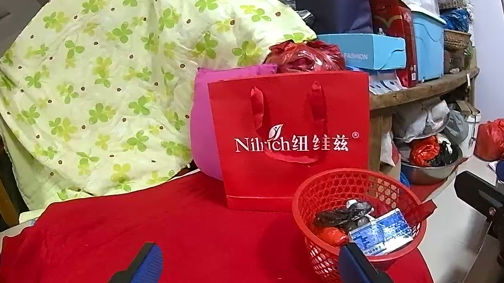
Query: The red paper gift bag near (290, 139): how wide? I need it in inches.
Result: 13 inches.
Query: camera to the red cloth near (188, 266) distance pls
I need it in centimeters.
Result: 50 centimeters.
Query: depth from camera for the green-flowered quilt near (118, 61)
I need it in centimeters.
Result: 93 centimeters.
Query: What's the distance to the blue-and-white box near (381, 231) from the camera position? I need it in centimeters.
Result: 33 centimeters.
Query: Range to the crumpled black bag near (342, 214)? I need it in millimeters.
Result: 411 millimeters.
